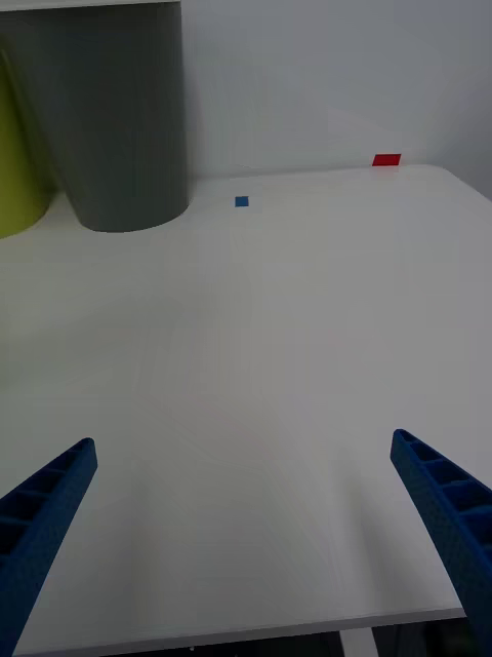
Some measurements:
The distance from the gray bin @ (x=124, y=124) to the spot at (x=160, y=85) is 2.2 inches.
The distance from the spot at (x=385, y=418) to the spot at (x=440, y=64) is 22.5 inches.
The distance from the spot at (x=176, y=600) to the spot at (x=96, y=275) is 13.0 inches.
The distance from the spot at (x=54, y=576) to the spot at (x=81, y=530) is 0.9 inches.
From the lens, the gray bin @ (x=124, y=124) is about 16.9 inches away.
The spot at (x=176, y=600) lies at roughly 7.5 inches from the camera.
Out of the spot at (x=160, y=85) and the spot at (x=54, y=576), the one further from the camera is the spot at (x=160, y=85).
